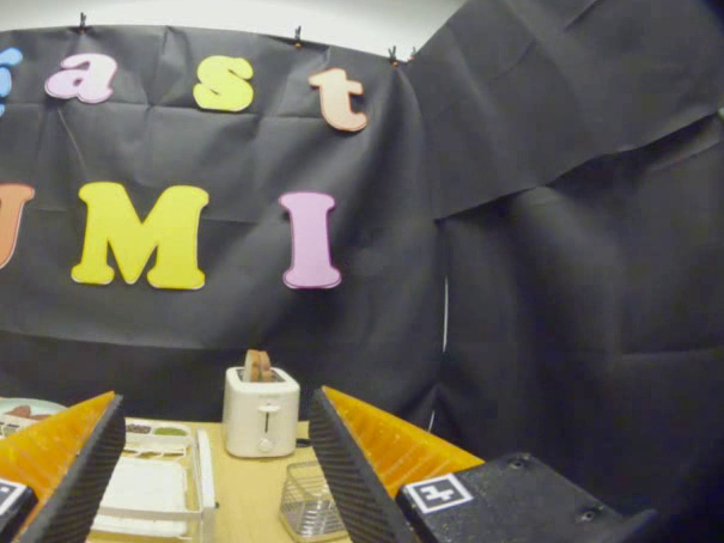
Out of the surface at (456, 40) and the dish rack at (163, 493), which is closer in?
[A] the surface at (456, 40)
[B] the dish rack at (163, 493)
[B]
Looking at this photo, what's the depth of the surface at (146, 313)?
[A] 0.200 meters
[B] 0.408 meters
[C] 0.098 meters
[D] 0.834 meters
[D]
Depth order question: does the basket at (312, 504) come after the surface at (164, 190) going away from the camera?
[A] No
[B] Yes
[A]
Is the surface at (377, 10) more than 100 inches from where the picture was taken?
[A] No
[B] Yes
[A]
